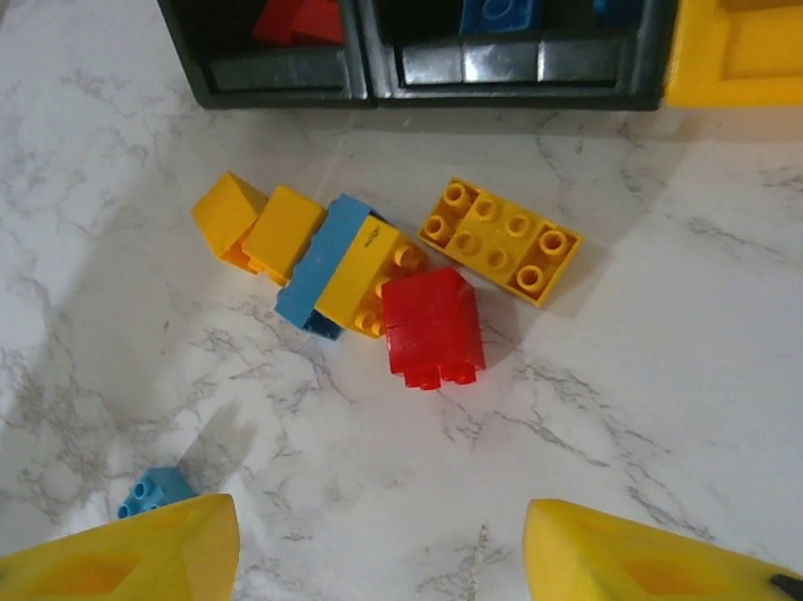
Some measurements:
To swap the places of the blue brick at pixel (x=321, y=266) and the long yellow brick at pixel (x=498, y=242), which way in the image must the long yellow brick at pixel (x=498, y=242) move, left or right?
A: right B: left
B
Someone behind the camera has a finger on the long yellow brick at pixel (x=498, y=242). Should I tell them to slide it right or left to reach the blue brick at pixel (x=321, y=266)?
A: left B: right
A
